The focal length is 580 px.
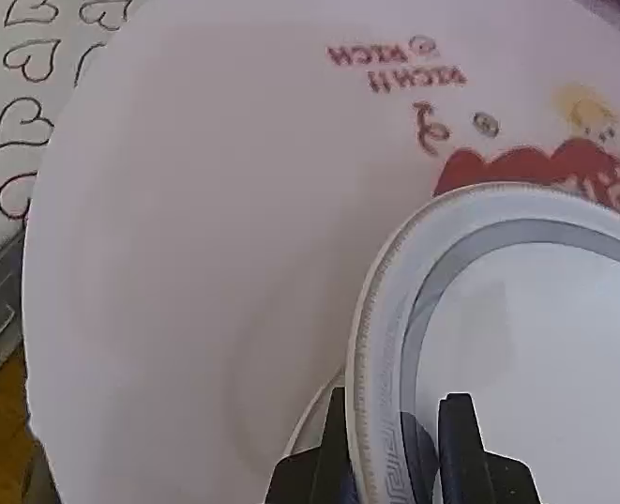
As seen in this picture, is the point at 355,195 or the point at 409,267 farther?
the point at 355,195

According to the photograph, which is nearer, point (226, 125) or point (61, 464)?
point (61, 464)

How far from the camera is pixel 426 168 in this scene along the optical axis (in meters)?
0.332

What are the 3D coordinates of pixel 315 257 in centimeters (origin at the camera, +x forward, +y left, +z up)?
(27.8, -0.2, -0.3)

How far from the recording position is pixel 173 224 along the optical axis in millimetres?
262

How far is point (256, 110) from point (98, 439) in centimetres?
19.2

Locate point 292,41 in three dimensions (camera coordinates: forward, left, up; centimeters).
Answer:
(34.6, 1.3, 12.4)

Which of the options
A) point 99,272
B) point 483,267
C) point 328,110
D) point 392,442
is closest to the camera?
point 392,442

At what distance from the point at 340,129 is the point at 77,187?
144 mm

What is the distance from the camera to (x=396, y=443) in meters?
0.107

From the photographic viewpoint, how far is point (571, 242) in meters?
0.173

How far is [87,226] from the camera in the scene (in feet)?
0.814

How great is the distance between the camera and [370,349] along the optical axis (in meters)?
0.118

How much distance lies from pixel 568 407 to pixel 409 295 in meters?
0.064

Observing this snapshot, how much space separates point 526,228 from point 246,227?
141mm

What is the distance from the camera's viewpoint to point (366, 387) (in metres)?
0.111

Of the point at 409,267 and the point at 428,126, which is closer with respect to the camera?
the point at 409,267

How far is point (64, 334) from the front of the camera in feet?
0.729

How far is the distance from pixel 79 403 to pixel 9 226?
2.145 feet

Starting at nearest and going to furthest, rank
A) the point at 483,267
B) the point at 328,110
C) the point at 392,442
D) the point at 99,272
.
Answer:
the point at 392,442 → the point at 483,267 → the point at 99,272 → the point at 328,110

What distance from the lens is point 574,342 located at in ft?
0.543

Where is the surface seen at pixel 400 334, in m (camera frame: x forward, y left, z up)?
(0.129, -0.019, -0.018)

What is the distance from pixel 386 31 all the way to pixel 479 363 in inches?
11.64
